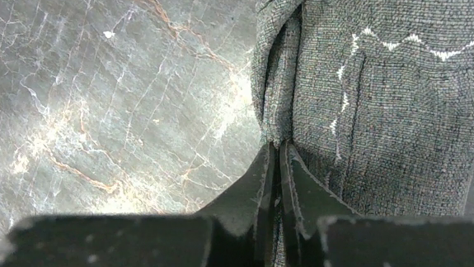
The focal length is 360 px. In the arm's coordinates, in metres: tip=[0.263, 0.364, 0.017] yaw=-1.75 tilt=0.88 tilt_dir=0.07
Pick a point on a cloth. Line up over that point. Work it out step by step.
Cloth: pixel (377, 2)
Spot straight below the gripper: (284, 147)
Offset right in the image ≈ 0.041 m
Offset up in the image ≈ 0.056 m
Image right, in the arm's axes = (cos(yaw), sin(yaw)) = (cos(-1.75), sin(-1.75)) = (-0.178, -0.984)
Image up, in the arm's axes = (-sin(yaw), cos(yaw)) = (0.984, -0.178)
Move = offset right × image right + offset up × image up = 0.041 × (-0.178, -0.984) + 0.056 × (0.984, -0.178) = (0.048, -0.050) m
New position = tip + move = (0.263, 0.364) + (0.048, -0.050) = (0.311, 0.314) m
Length of the move = √(0.048² + (-0.050)²) = 0.069 m
Lined up already (within 0.02 m)? 0.069 ≥ 0.02, so no
